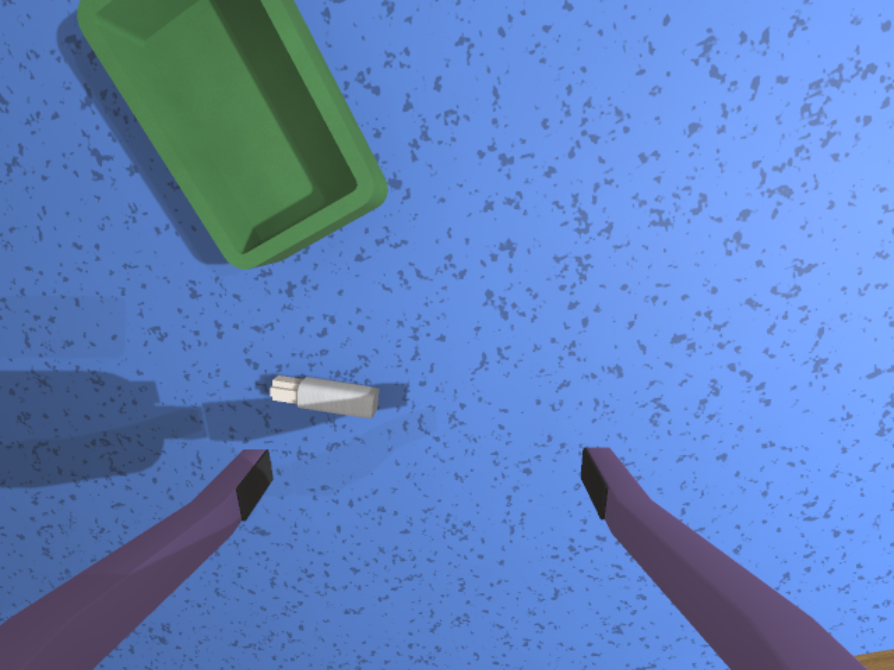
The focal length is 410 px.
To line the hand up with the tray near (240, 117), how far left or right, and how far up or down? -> left by 3.4 in, then up by 4.8 in
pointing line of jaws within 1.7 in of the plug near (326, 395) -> no
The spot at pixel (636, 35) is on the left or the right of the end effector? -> right
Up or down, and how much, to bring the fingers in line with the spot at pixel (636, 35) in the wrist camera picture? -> up by 6.0 in
